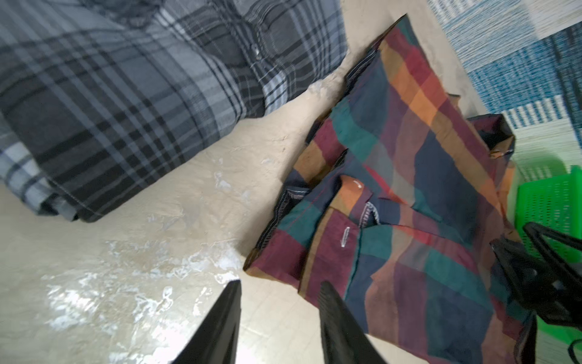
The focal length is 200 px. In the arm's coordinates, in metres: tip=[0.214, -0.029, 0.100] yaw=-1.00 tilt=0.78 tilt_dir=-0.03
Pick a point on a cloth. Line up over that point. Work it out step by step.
Cloth: at (389, 219)
Going straight down, the gripper lands at: (225, 255)
Error right in the picture ≈ 0.183 m
Error up in the picture ≈ 0.024 m
Picture right, in the arm's axes = (cos(yaw), sin(yaw)) = (cos(-1.00), sin(-1.00)) = (0.540, -0.841)
Picture up, in the arm's axes = (-sin(yaw), cos(yaw)) = (0.841, 0.540)
Move = error right * picture right + error up * picture up = 0.183 * (0.540, -0.841) + 0.024 * (0.841, 0.540) = (0.119, -0.141) m
Goal = tip + move = (0.214, -0.029) + (0.119, -0.141) = (0.333, -0.170) m
Length of the move = sqrt(0.119^2 + (-0.141)^2) = 0.185 m
Lined up to begin with (within 0.02 m)? 0.185 >= 0.02, so no
